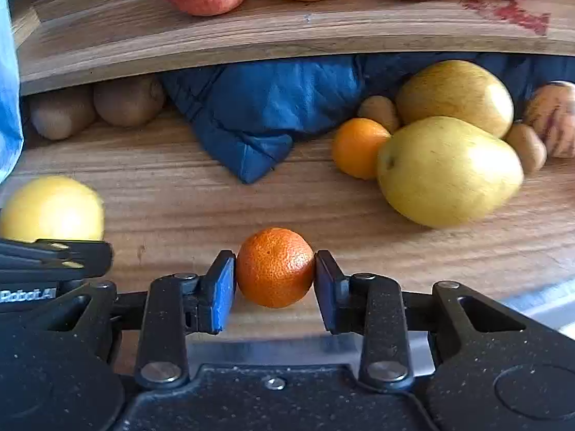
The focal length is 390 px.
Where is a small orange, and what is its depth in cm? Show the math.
Location: (276, 267)
Endpoints: (275, 227), (275, 309)
Span in the image = 309 - 227 = 82 px
Physical span ≈ 2.9 cm
Depth = focal length * physical span / span in the image = 390 * 2.9 / 82 = 13.8 cm
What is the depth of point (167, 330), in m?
0.069
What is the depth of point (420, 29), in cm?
20.1
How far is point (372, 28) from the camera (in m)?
0.206
